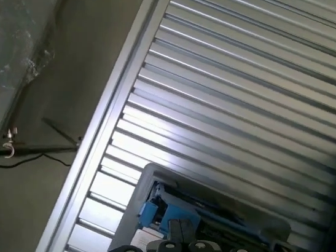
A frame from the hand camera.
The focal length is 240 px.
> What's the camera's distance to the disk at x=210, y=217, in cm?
Roughly 19.9 cm
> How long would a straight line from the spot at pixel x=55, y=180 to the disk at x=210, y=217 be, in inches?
Roughly 44.0 in
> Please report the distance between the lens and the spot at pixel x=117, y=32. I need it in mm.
Roughly 1223 mm
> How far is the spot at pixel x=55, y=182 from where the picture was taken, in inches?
Roughly 44.7 in
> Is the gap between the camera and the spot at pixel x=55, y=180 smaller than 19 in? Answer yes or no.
No
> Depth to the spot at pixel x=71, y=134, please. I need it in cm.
Roughly 116.0 cm
